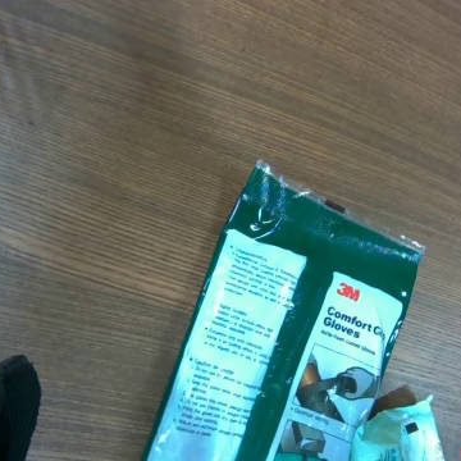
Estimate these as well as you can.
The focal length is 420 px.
Operator: In this picture, how far from the camera is the packet at 299,315?
A: 2.5 cm
B: 11.7 cm
C: 5.4 cm
D: 25.2 cm
Robot: D
Operator: Camera view: the packet at 299,315 left or right of the gripper?
A: right
B: left
Robot: A
